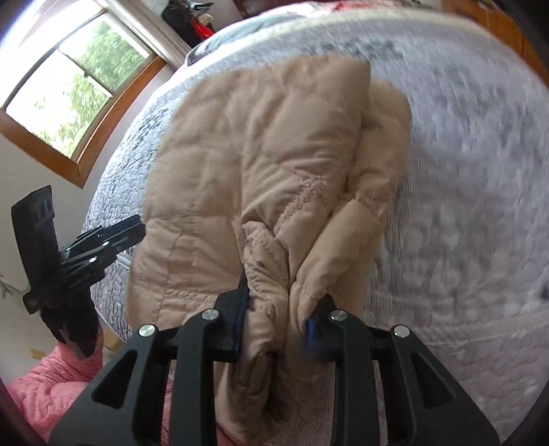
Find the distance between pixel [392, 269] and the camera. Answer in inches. 5.7 inches
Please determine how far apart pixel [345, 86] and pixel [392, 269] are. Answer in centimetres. 13.4 centimetres
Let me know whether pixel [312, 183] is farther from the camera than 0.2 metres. no
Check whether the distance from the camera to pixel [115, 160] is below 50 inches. yes
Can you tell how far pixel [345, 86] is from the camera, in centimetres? 9.5 centimetres
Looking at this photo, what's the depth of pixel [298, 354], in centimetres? 8.4 centimetres
